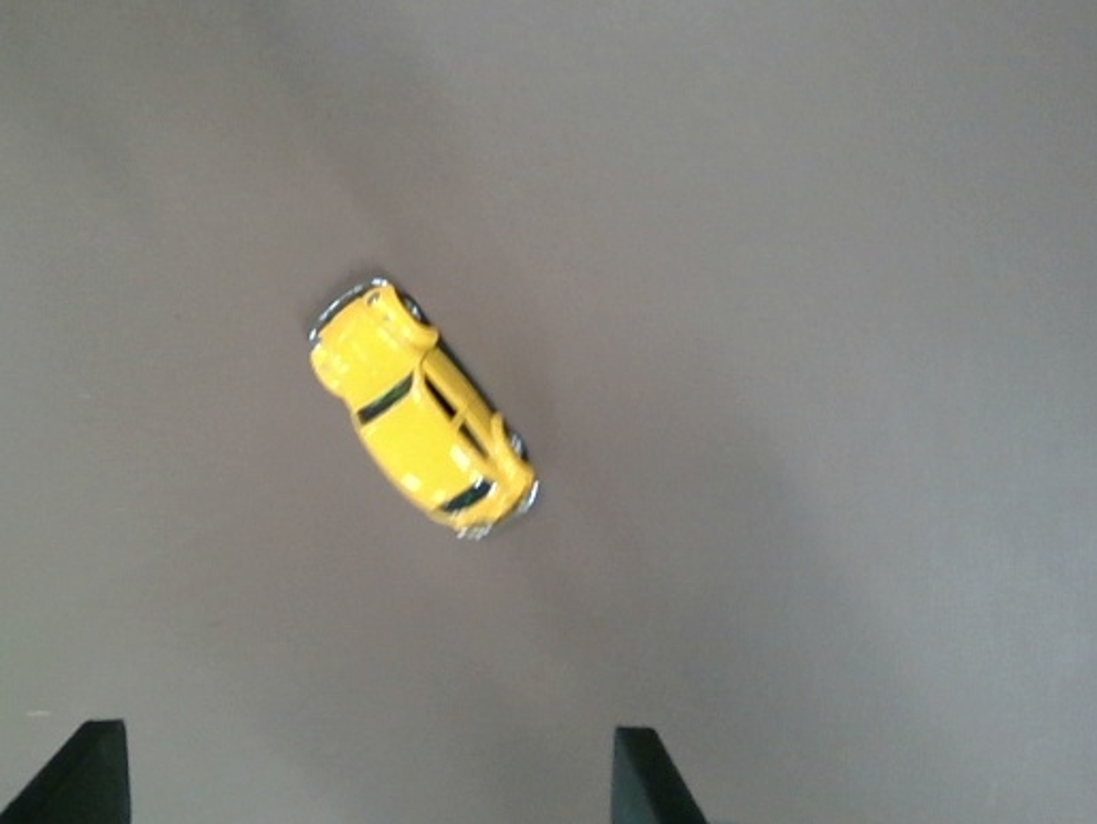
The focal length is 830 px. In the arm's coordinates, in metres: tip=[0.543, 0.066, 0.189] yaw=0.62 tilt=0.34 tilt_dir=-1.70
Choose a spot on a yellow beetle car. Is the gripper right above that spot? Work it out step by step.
Yellow beetle car: at (442, 445)
Spot straight below the gripper: (498, 450)
Gap right in the image ≈ -0.020 m
Gap up in the image ≈ 0.005 m
Image right, in the arm's axes = (cos(yaw), sin(yaw)) = (cos(0.62), sin(0.62)) = (0.814, 0.581)
Image up, in the arm's axes = (-sin(yaw), cos(yaw)) = (-0.581, 0.814)
Move = gap right * image right + gap up * image up = -0.020 * (0.814, 0.581) + 0.005 * (-0.581, 0.814) = (-0.019, -0.008) m
New position = tip + move = (0.543, 0.066) + (-0.019, -0.008) = (0.524, 0.058) m
Distance to move = sqrt((-0.019)^2 + (-0.008)^2) = 0.021 m
Lined up (within 0.02 m)? 0.021 >= 0.02, so no
